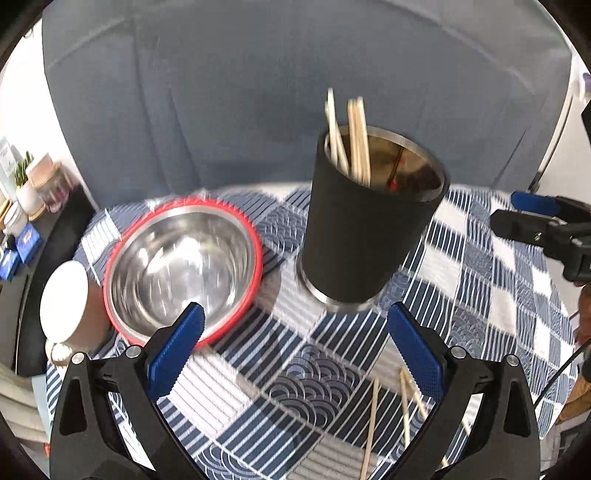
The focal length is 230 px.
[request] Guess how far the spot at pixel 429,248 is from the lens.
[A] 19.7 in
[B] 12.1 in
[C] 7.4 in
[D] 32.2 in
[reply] B
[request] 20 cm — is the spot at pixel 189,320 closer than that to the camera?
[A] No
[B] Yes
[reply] B
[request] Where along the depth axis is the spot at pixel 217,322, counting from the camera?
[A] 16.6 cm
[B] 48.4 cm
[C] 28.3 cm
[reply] A
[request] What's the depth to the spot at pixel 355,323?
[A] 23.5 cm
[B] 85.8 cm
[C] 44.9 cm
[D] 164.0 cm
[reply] A
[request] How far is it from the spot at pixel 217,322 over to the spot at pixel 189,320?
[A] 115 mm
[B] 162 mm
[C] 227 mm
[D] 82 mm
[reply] D
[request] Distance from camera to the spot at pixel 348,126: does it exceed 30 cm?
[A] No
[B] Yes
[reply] A
